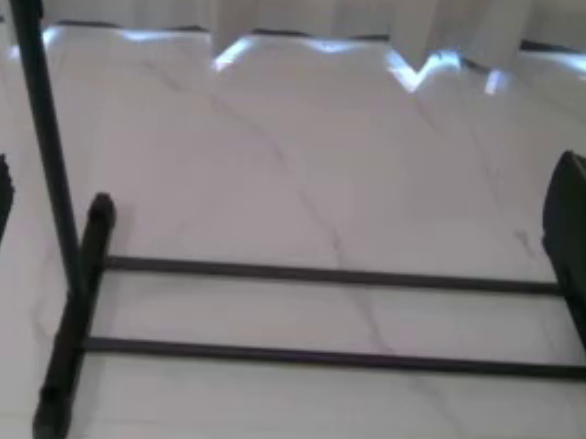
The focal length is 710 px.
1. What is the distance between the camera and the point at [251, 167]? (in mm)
1195
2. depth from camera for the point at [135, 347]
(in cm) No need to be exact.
91
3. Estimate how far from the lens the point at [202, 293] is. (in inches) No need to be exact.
39
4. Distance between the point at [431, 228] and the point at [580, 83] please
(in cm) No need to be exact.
59
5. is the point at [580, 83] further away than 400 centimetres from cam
No
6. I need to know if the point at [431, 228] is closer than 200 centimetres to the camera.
Yes
